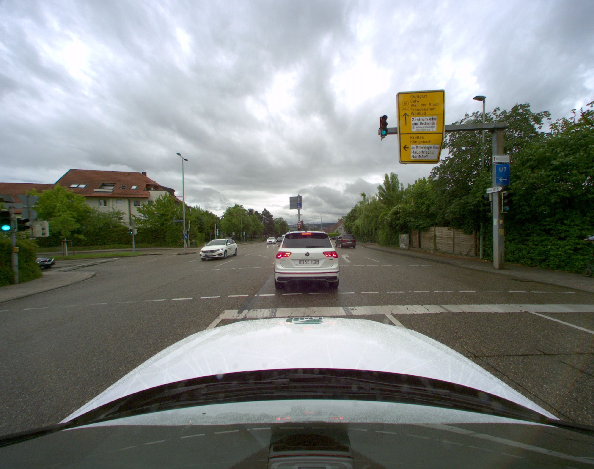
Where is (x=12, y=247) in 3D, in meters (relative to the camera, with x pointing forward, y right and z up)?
(8.94, -11.62, -0.57)

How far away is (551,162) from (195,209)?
59341 mm

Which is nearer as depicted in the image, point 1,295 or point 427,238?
point 1,295

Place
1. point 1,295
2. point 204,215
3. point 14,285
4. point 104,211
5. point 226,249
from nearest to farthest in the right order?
point 1,295, point 14,285, point 226,249, point 104,211, point 204,215

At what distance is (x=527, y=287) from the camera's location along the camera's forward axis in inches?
254

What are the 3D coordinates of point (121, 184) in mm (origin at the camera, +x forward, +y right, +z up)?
(41179, -33284, 8849)

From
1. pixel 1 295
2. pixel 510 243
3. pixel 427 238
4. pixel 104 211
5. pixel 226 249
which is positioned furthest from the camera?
pixel 104 211

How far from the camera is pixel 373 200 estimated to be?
31.0 m

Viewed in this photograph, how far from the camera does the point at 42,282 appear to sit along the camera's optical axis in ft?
30.3

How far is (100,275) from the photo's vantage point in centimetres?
1127

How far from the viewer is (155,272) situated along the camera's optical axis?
10883 mm

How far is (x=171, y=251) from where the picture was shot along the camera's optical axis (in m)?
28.7

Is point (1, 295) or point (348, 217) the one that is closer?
point (1, 295)

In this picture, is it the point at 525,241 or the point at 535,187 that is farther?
the point at 525,241

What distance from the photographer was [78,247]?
107 feet

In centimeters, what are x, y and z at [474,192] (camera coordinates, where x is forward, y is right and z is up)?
(1185, 922, 213)

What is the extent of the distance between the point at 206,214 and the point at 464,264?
222ft

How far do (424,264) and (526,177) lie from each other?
522 centimetres

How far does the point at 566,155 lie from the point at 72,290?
1729cm

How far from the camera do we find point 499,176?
9.54 metres

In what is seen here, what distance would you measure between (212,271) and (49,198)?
39.1 metres

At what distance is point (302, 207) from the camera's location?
35717 millimetres

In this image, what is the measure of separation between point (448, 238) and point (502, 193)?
663 centimetres
